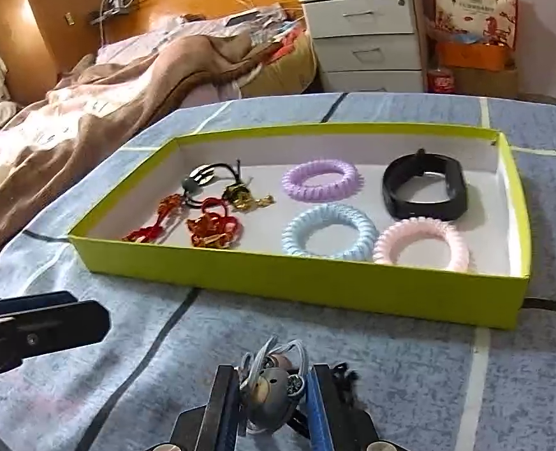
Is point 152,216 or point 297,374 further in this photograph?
point 152,216

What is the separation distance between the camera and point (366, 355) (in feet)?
0.53

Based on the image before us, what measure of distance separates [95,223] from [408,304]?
223 millimetres

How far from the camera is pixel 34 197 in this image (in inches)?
23.42

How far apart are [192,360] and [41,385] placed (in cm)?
10.1

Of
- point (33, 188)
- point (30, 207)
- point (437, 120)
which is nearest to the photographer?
point (437, 120)

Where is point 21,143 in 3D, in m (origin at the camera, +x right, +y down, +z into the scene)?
(-0.832, -0.302, 1.077)

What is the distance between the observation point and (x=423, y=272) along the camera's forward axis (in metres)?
0.15

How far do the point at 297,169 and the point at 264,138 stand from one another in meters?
0.05

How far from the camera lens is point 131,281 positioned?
0.24 m

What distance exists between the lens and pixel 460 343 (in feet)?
0.50

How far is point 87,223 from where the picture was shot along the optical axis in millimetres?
264

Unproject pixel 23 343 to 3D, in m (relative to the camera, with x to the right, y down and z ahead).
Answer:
(-0.095, 0.041, 0.119)

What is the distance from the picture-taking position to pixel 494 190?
9.26 inches

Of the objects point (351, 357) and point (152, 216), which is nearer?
point (351, 357)

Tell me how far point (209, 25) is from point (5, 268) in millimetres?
1620

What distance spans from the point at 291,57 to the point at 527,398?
131.5cm

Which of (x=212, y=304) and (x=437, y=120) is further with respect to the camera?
(x=437, y=120)

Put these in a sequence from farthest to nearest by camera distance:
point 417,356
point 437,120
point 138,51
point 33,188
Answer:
point 138,51
point 33,188
point 437,120
point 417,356

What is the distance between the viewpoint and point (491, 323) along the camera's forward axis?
152mm

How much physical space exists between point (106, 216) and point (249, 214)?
11.2cm

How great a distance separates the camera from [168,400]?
0.532 ft

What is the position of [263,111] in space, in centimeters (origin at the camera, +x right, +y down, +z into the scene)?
(-1.6, -13.3, 44.2)
